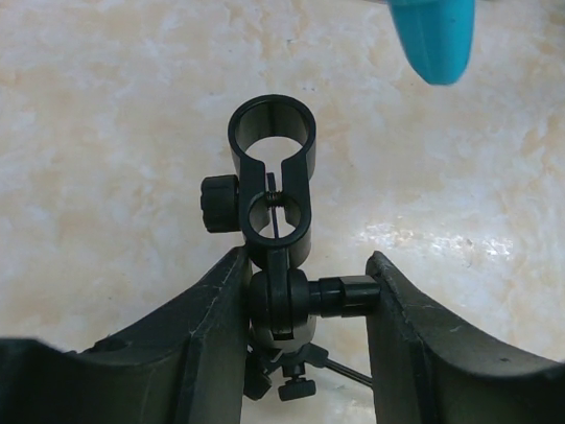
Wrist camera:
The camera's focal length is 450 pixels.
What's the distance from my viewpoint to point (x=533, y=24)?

39.0 cm or so.

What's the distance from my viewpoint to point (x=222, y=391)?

9.7 cm or so.

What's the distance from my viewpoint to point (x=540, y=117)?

35.8 cm or so.

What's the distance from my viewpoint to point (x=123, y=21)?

39.4 cm or so.

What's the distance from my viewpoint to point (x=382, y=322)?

10.6 cm or so.

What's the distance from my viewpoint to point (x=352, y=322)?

30.7 cm or so.

